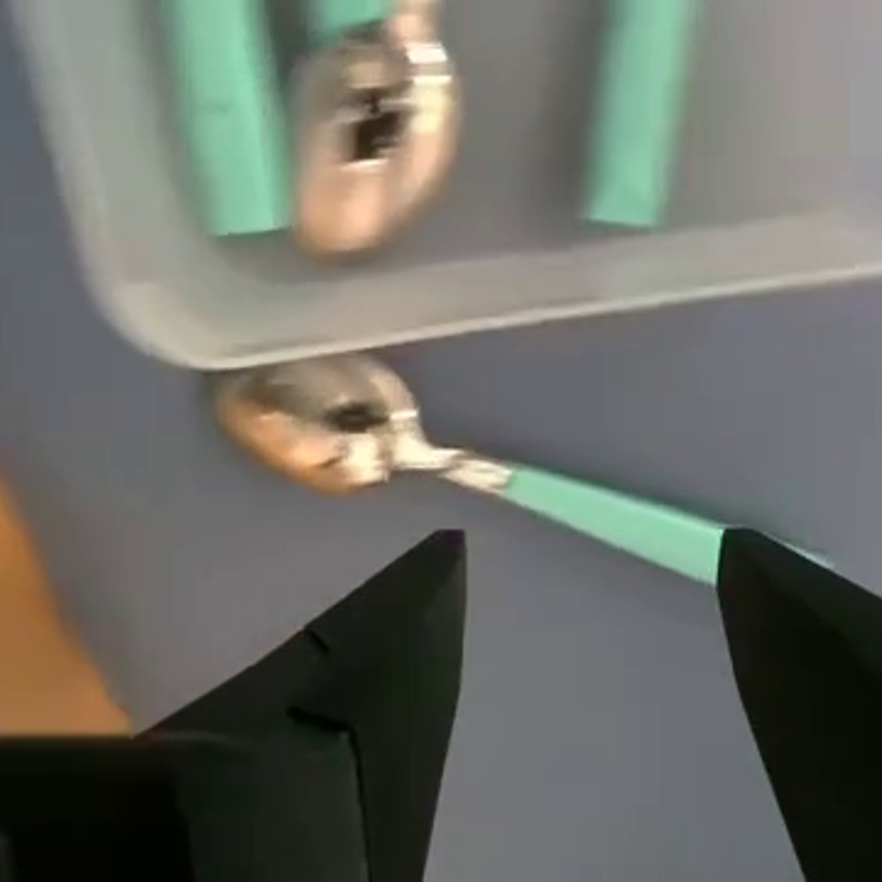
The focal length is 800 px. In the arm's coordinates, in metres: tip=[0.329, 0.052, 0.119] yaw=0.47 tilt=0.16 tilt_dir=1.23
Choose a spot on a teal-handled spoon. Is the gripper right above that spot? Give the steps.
Teal-handled spoon: at (469, 474)
Where the gripper would land: (524, 401)
Error right in the picture ~ -0.016 m
Error up in the picture ~ -0.019 m
Picture right, in the arm's axes = (cos(yaw), sin(yaw)) = (cos(0.47), sin(0.47)) = (0.892, 0.453)
Picture up, in the arm's axes = (-sin(yaw), cos(yaw)) = (-0.453, 0.892)
Move = error right * picture right + error up * picture up = -0.016 * (0.892, 0.453) + (-0.019) * (-0.453, 0.892) = (-0.006, -0.024) m
Target = tip + move = (0.329, 0.052) + (-0.006, -0.024) = (0.323, 0.028) m
Length of the move = sqrt((-0.006)**2 + (-0.024)**2) = 0.025 m
Lined up (within 0.02 m)? 0.025 >= 0.02, so no
